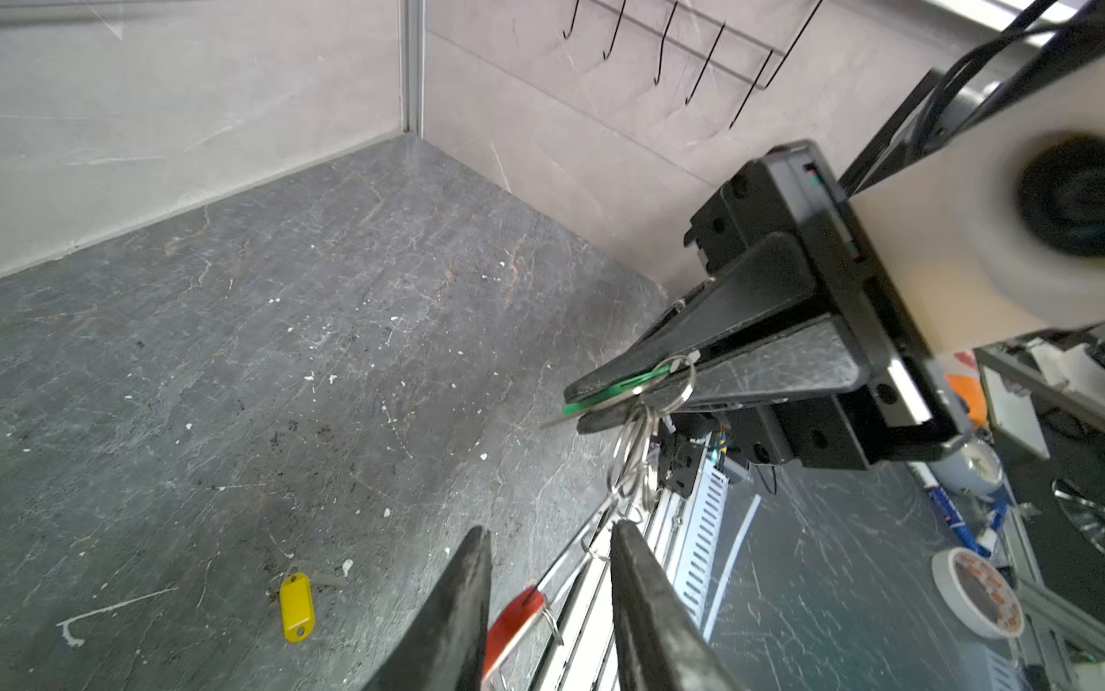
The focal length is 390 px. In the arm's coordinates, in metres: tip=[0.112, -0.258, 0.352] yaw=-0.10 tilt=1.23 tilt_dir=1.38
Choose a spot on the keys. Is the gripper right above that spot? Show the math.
Keys: pixel (619, 387)
Where the gripper would land: (454, 672)
Gap right in the image ~ 0.017 m
Gap up in the image ~ 0.037 m
Image right, in the arm's axes = (cos(yaw), sin(yaw)) = (cos(-0.10), sin(-0.10)) = (0.995, -0.100)
Image up, in the arm's axes = (-sin(yaw), cos(yaw)) = (0.100, 0.995)
Move = gap right * image right + gap up * image up = 0.017 * (0.995, -0.100) + 0.037 * (0.100, 0.995) = (0.021, 0.035) m
New position = tip + move = (0.112, -0.258) + (0.021, 0.035) = (0.133, -0.223) m
Distance to move = sqrt(0.021**2 + 0.035**2) = 0.041 m
Lined up (within 0.02 m)? 0.041 >= 0.02, so no
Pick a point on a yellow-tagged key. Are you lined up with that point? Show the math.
Yellow-tagged key: pixel (297, 605)
Where the gripper would land: (454, 672)
Gap right in the image ~ -0.140 m
Gap up in the image ~ 0.041 m
Image right, in the arm's axes = (cos(yaw), sin(yaw)) = (cos(-0.10), sin(-0.10)) = (0.995, -0.100)
Image up, in the arm's axes = (-sin(yaw), cos(yaw)) = (0.100, 0.995)
Move = gap right * image right + gap up * image up = -0.140 * (0.995, -0.100) + 0.041 * (0.100, 0.995) = (-0.135, 0.055) m
New position = tip + move = (0.112, -0.258) + (-0.135, 0.055) = (-0.023, -0.203) m
Distance to move = sqrt((-0.135)**2 + 0.055**2) = 0.146 m
Lined up (within 0.02 m)? 0.146 >= 0.02, so no
